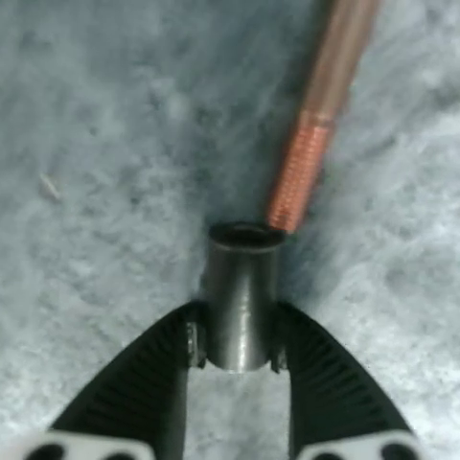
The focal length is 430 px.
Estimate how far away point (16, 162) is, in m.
0.101
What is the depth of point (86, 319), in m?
0.116
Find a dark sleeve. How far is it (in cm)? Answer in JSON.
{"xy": [241, 287], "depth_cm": 9.6}
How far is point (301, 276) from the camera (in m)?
0.109
